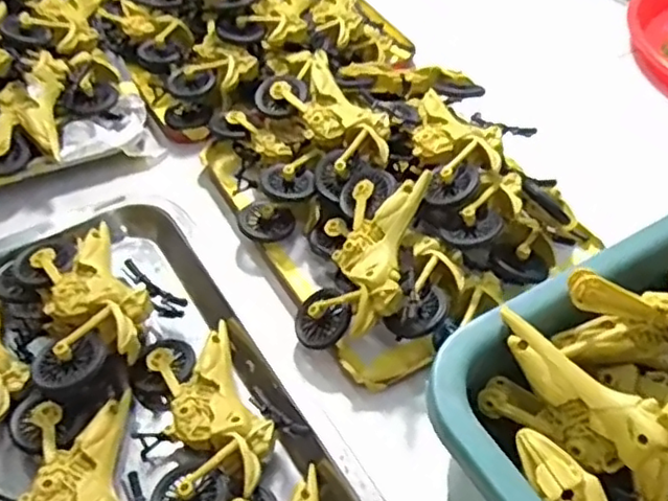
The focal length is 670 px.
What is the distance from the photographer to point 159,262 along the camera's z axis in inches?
17.82

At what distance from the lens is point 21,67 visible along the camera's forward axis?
0.497 metres

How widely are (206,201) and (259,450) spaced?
0.707 feet

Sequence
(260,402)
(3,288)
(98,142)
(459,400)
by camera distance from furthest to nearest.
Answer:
(98,142), (3,288), (260,402), (459,400)

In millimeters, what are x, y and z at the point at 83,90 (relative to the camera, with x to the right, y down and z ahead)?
(-188, -120, 512)

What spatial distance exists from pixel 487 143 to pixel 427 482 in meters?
0.205

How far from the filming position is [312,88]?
1.538 ft

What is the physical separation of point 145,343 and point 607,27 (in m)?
0.536

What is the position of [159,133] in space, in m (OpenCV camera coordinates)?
(-0.139, -0.093, 0.542)

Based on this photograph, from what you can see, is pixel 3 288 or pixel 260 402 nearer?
pixel 260 402

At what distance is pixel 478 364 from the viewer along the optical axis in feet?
0.954

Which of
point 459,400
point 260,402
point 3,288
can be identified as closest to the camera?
point 459,400

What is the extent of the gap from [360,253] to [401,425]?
0.102 meters

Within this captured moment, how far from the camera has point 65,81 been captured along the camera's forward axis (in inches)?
20.05

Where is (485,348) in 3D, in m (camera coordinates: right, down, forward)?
(0.067, 0.043, 0.289)

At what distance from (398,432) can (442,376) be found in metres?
0.110

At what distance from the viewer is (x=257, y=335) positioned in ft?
1.336

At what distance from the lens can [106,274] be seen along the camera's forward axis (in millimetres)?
396

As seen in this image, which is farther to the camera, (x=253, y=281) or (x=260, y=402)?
(x=253, y=281)

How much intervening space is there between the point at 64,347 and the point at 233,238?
0.150 metres

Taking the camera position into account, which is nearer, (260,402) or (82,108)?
(260,402)

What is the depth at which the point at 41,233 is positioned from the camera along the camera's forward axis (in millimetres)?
450

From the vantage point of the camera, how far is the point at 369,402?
1.270 feet
